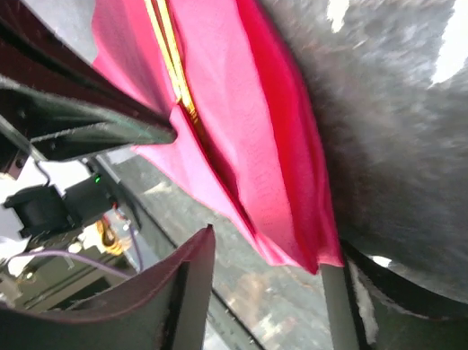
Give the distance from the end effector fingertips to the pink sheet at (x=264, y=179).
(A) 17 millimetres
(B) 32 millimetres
(B) 32 millimetres
